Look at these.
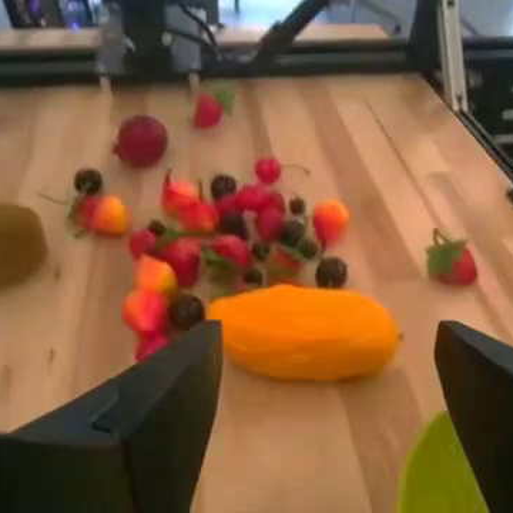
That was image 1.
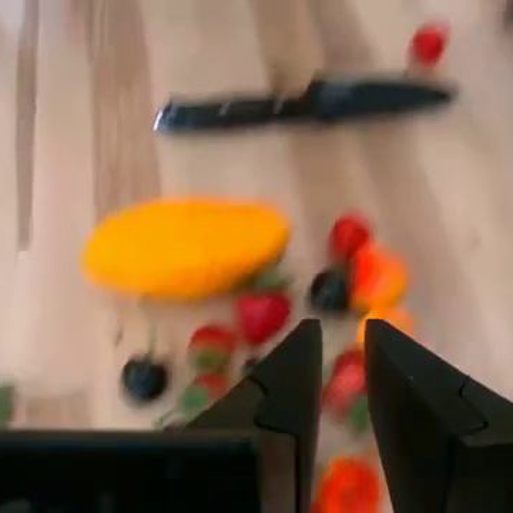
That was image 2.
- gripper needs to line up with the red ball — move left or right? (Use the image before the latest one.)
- Left
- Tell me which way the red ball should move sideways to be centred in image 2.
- Left
